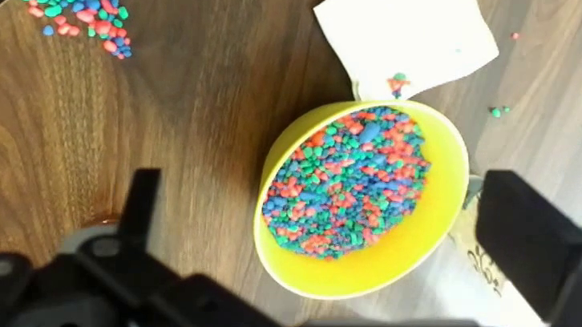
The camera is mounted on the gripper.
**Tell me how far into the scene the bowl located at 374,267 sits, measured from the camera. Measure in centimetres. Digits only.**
51.5

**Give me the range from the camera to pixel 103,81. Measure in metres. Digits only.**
0.395

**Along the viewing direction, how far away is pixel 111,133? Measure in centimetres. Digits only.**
41.7

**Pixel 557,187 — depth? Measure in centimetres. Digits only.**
64.3

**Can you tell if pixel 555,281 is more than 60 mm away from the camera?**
yes

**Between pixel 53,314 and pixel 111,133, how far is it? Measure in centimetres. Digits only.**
32.6

